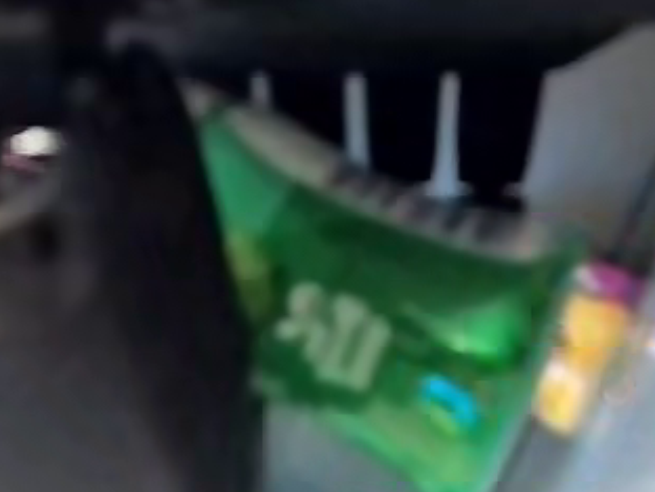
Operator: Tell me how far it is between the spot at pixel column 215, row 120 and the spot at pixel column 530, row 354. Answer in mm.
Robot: About 43 mm.
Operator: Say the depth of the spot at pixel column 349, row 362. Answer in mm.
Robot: About 68 mm.
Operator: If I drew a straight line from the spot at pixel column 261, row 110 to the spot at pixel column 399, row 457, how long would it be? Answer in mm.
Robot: About 43 mm.
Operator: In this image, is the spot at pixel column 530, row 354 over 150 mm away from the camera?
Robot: No.
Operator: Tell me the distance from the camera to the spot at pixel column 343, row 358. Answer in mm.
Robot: About 68 mm.
